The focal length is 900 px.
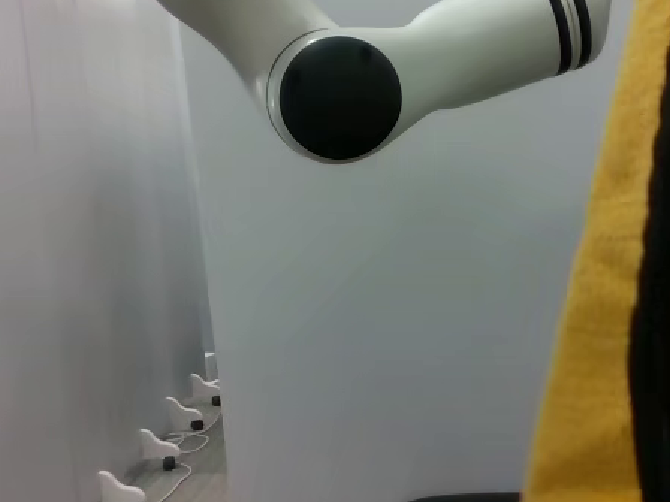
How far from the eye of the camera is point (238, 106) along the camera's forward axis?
74.8 cm

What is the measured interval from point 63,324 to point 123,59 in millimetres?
988

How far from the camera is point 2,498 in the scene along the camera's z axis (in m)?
2.338

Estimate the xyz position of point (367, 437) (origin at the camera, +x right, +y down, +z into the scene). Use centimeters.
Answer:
(2.7, 15.7, 76.6)

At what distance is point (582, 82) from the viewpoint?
0.696 meters

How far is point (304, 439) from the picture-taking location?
777mm

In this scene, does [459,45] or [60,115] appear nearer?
[459,45]

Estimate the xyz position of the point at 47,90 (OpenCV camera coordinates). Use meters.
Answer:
(-0.822, -0.462, 2.653)

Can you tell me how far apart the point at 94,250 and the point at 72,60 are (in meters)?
0.582

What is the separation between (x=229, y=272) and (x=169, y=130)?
9.220 feet

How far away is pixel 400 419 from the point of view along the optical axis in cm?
75.9

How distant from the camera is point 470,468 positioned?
29.66 inches

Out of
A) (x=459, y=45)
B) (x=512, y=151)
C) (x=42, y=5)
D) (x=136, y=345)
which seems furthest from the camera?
(x=136, y=345)

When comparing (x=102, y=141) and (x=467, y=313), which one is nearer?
(x=467, y=313)

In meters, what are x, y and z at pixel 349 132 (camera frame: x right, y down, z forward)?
(0.006, -0.050, 0.381)

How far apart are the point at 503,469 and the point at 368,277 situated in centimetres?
19.4

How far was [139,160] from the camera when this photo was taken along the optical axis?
3223 mm

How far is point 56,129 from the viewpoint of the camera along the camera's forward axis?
8.814 feet

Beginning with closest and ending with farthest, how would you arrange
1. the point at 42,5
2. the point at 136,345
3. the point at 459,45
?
the point at 459,45 < the point at 42,5 < the point at 136,345

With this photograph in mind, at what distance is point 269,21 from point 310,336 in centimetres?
40.8

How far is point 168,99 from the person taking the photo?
3.484 meters

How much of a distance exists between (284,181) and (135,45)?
2.651m

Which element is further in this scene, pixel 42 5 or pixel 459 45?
pixel 42 5
